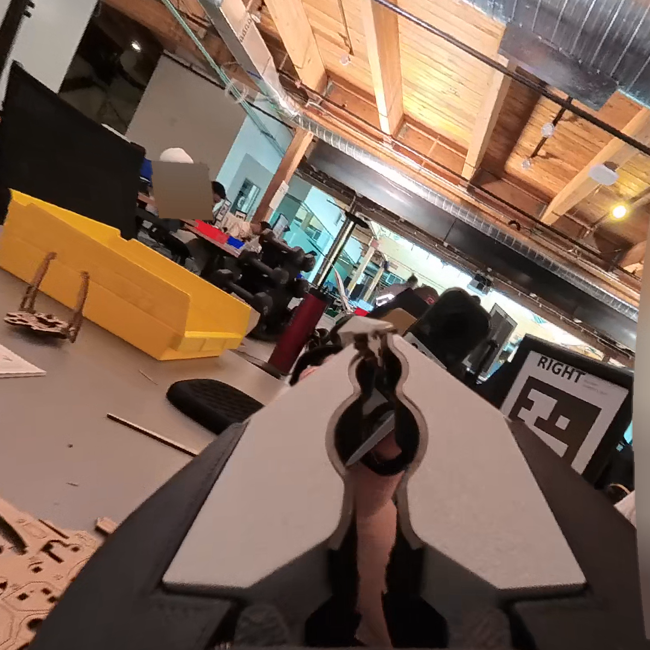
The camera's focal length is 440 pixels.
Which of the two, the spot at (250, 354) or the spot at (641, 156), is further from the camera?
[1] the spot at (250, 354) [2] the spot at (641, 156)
[2]
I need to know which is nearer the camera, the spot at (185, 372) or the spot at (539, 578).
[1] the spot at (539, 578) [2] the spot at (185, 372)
[1]
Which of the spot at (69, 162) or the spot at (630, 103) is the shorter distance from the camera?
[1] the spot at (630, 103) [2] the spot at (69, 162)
[2]
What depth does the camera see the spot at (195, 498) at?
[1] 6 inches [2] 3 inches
[2]
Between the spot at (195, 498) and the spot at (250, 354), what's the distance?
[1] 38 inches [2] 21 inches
[1]
